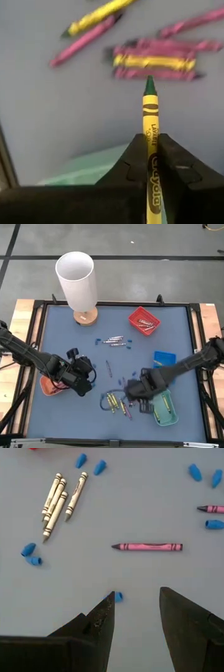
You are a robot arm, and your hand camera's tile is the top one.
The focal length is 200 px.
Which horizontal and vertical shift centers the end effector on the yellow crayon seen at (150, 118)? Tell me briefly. The move is 0.3 cm left and 1.8 cm up.
